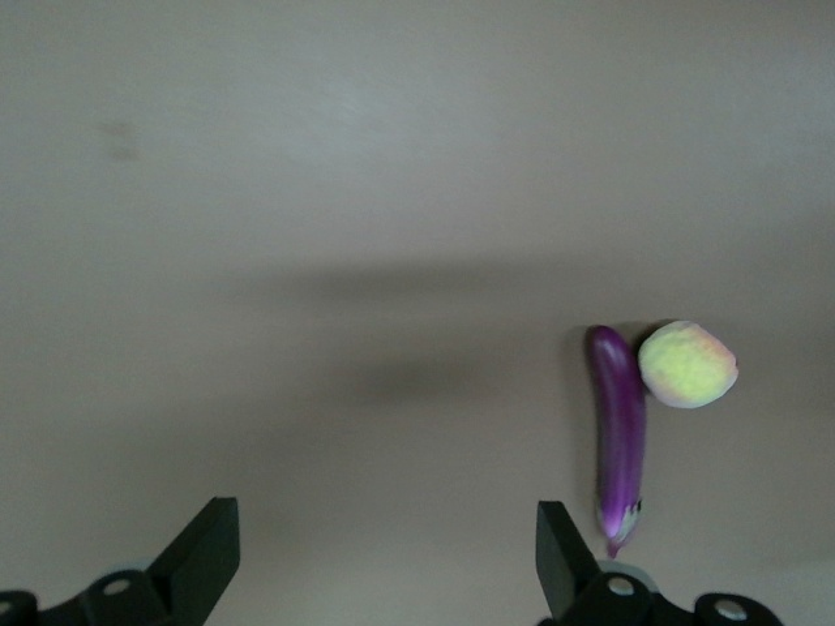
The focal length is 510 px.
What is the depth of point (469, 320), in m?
0.454
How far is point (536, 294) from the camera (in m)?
0.454
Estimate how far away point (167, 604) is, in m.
0.109
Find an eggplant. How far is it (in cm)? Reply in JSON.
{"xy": [613, 364], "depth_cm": 43.9}
